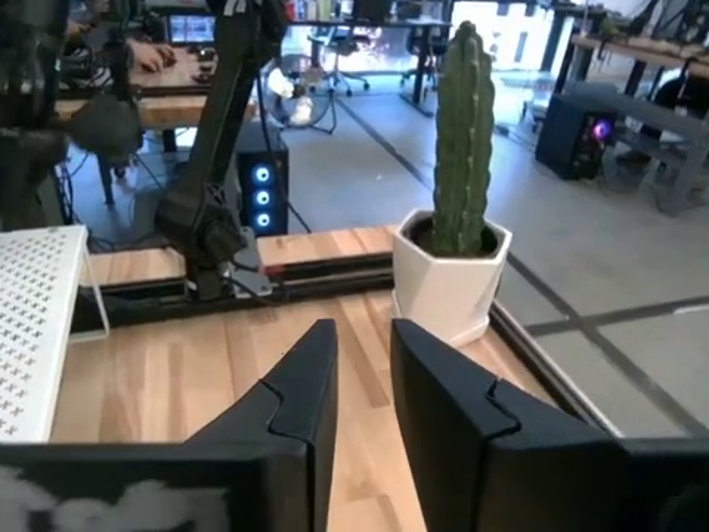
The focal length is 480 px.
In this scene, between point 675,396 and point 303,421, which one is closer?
point 303,421

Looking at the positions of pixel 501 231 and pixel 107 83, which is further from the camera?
pixel 107 83

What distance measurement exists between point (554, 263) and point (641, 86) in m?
2.075

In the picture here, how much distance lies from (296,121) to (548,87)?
8.338 feet

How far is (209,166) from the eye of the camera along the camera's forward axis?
562mm

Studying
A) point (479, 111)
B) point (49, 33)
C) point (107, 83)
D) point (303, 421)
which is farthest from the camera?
point (107, 83)

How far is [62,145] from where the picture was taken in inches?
14.70

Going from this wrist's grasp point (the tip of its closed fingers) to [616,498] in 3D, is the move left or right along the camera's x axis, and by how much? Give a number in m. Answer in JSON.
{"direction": "right", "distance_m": 0.017}

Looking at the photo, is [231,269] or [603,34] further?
[603,34]

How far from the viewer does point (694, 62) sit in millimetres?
2770

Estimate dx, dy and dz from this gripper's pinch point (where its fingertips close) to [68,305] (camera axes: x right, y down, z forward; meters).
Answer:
(-0.253, 0.016, 0.295)

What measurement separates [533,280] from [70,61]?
2.062 m

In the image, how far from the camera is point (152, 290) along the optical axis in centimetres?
64.1

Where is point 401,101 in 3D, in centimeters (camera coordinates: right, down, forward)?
(46.9, -167.8, 492.6)

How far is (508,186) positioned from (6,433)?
329.6 centimetres

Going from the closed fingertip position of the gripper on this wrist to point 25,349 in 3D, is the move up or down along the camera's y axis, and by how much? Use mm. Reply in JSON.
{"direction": "down", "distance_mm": 46}

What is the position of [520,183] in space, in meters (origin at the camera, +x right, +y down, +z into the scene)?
(1.127, -0.558, 3.336)

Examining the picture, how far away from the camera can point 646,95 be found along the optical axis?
3.396 m

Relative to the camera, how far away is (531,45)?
191.41 inches

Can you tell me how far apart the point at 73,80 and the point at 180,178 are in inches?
42.43

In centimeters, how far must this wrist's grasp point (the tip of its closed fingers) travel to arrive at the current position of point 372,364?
48.8

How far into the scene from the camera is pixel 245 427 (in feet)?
0.196

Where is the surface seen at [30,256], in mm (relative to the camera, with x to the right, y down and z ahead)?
(-320, -9, 455)

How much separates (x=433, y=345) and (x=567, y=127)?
11.927ft

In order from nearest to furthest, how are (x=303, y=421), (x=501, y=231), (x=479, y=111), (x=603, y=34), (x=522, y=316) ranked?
(x=303, y=421) < (x=479, y=111) < (x=501, y=231) < (x=522, y=316) < (x=603, y=34)

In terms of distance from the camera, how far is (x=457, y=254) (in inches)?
22.71

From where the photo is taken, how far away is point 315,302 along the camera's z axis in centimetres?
68.2
